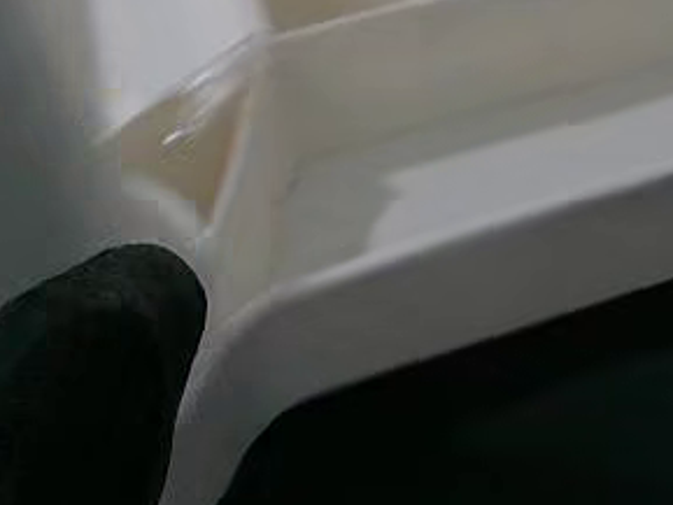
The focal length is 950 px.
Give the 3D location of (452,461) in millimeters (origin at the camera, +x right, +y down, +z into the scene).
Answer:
(19, 33, 155)

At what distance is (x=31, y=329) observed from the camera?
0.078m

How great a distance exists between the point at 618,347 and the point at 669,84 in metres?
0.061

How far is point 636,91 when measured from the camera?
190 millimetres

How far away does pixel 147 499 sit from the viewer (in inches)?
3.38

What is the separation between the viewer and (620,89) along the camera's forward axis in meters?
0.191

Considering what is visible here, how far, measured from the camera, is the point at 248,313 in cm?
13.2

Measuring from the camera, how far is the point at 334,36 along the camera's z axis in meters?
0.174

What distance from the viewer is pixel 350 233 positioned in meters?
0.174

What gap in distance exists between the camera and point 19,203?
9.8cm

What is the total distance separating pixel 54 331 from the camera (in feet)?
0.257

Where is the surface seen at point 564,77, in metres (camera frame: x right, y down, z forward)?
(0.047, -0.036, 0.189)

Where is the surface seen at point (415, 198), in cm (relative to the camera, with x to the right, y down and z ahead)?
(1.5, -1.0, 17.8)

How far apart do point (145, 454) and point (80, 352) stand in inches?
0.48
